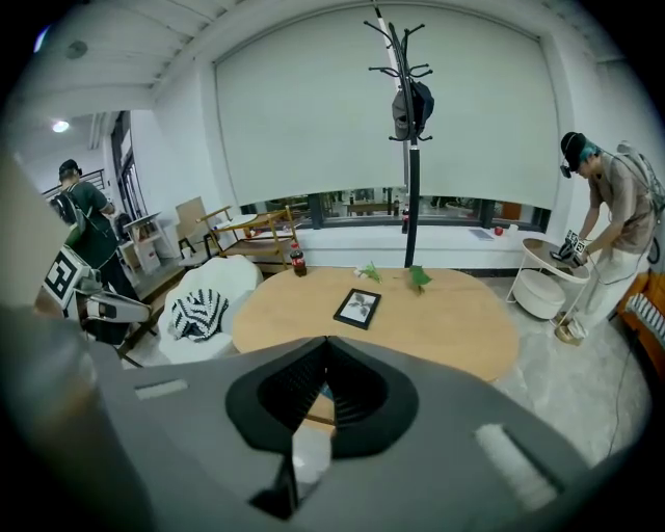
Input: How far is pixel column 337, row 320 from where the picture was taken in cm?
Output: Around 45.8 cm.
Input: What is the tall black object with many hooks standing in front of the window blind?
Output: It is a coat rack.
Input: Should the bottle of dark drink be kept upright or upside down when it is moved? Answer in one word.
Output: Upright
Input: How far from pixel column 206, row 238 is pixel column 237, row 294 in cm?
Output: Around 65.6 cm, point to point.
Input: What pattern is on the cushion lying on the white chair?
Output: The cushion has a black and white striped zigzag pattern.
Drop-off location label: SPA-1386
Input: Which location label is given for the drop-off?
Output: The drop-off location label is SPA-1386.
